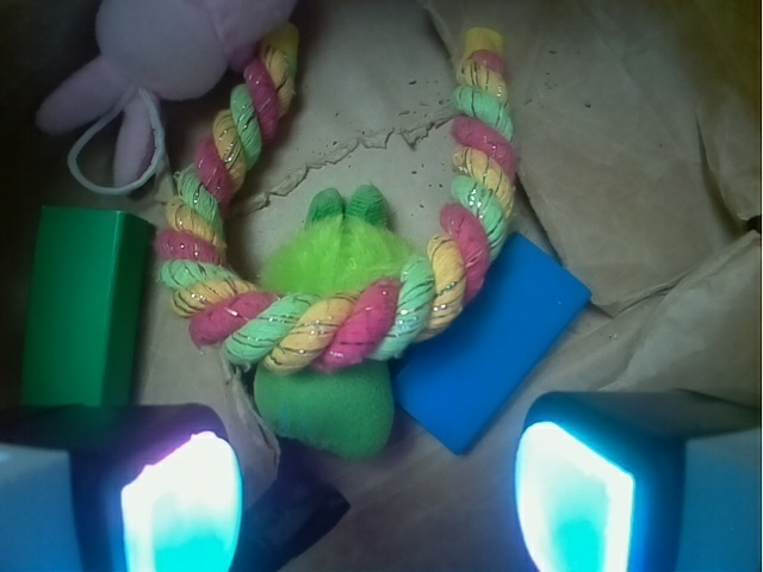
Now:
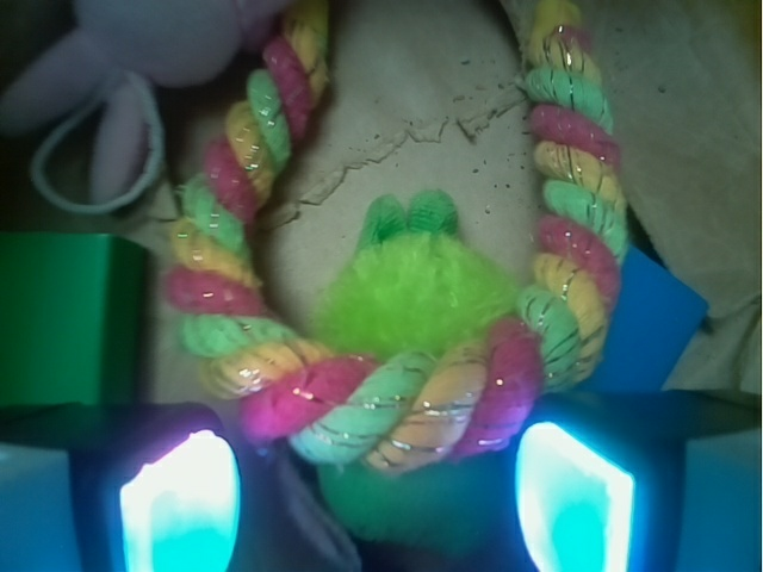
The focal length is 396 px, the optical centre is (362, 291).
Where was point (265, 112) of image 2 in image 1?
[241, 118]
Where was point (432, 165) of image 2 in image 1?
[378, 166]
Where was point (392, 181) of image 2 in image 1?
[345, 179]
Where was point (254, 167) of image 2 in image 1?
[230, 160]
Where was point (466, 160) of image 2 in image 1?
[407, 163]
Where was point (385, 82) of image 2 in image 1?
[345, 99]
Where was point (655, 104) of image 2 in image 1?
[572, 117]
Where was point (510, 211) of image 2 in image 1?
[439, 206]
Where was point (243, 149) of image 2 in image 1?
[223, 146]
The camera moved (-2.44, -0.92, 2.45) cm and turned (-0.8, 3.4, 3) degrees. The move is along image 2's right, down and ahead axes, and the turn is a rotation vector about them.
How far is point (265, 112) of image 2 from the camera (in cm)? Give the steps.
Same point in image 1: (241, 118)
Lens distortion: small
Without the rotation = (241, 118) rotated by (0.8, -3.4, -3) degrees = (205, 115)
Parallax in x = 205 - 265 = -60 px
Pixels from centre = 205 - 362 = -157 px
Depth = (focal length · move right - pixels from centre · move ahead) / parallax = (396 · (-2.44) - (-157) · 2.45) / (-60) = (-966.24 - (-384.65)) / (-60) = -581.59 / (-60) = 9.7 cm
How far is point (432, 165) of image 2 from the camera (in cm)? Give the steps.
Same point in image 1: (378, 166)
Lens distortion: small
Without the rotation = (378, 166) rotated by (0.8, -3.4, -3) degrees = (348, 160)
Parallax in x = 348 - 432 = -84 px
Pixels from centre = 348 - 362 = -14 px
Depth = (focal length · move right - pixels from centre · move ahead) / parallax = (396 · (-2.44) - (-14) · 2.45) / (-84) = (-966.24 - (-34.3)) / (-84) = -931.94 / (-84) = 11.1 cm
